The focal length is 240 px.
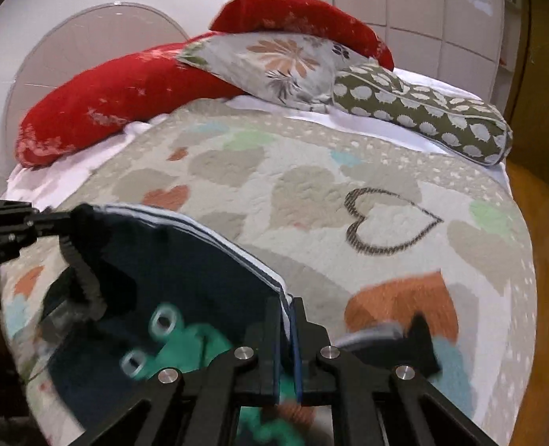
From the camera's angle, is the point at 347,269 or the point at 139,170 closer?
the point at 347,269

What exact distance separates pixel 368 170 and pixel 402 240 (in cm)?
13.2

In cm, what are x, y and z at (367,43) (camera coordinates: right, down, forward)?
(29.8, -59.5, 59.6)

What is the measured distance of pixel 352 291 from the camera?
0.719 ft

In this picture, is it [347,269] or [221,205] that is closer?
[347,269]

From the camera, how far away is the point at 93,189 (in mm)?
405

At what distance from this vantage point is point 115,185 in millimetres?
404

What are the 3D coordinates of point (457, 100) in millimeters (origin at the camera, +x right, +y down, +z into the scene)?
(411, -289, 383)

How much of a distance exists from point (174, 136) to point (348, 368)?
0.544 metres

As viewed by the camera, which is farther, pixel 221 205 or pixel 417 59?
pixel 417 59

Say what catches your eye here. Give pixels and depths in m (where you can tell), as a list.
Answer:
- long red pillow (117, 98): 0.535 m
- green spotted pillow (422, 113): 0.382 m
- heart-patterned quilt (323, 188): 0.320 m
- floral pillow (279, 66): 0.511 m
- pants (189, 268)

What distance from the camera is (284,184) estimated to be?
1.099 ft

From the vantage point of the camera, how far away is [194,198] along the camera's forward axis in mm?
340

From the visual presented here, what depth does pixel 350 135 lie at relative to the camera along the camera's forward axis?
419 millimetres

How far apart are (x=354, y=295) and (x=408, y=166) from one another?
24.9cm

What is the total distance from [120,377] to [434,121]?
0.620 m

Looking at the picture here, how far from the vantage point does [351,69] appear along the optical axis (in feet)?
1.442

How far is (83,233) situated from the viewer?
16.1 centimetres
